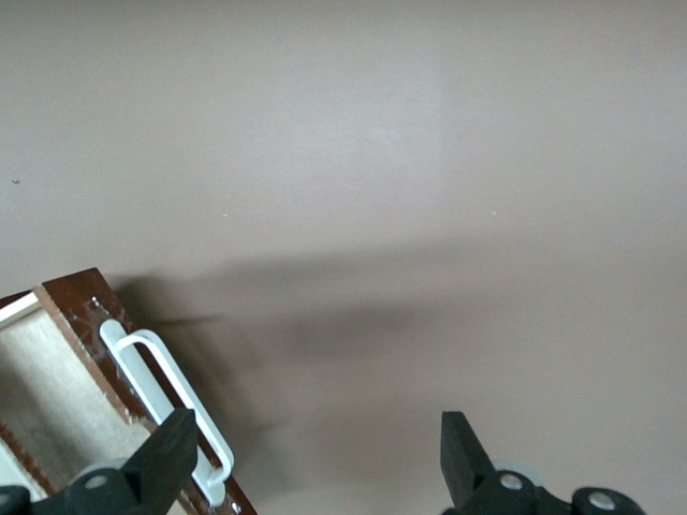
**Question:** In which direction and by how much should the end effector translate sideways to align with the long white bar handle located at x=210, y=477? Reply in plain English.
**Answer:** 11.9 cm to the left to line up with the long white bar handle located at x=210, y=477.

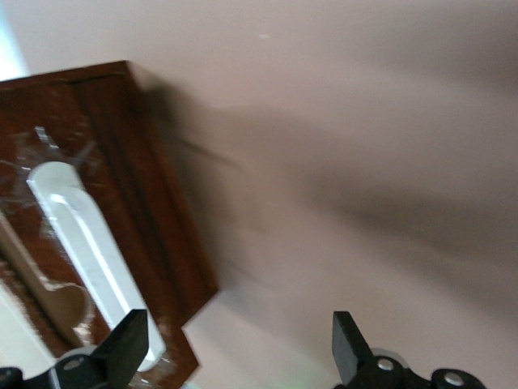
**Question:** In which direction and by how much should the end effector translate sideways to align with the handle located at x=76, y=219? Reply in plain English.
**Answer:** 15.4 cm to the left to line up with the handle located at x=76, y=219.

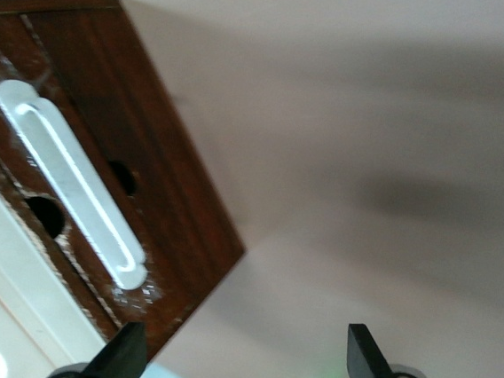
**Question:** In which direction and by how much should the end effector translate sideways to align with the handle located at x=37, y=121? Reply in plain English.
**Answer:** 17.8 cm to the left to line up with the handle located at x=37, y=121.

